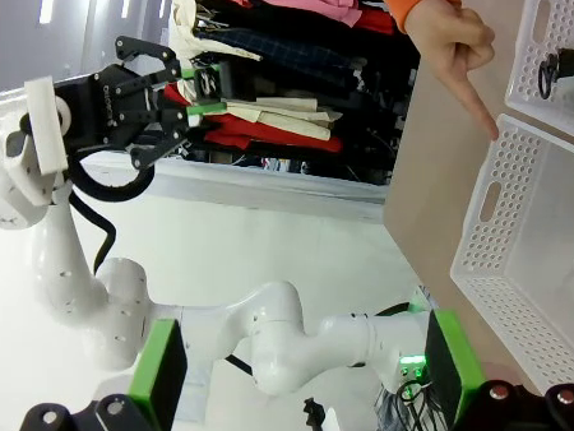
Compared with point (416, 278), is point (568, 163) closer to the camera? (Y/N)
Y.
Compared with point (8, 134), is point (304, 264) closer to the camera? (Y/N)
N.
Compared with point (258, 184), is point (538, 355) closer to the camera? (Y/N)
Y.
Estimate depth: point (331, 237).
1.99 m.
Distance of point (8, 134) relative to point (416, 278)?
2.02 m.
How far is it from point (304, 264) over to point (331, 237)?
0.17 m.
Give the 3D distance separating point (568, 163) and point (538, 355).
0.21 m.
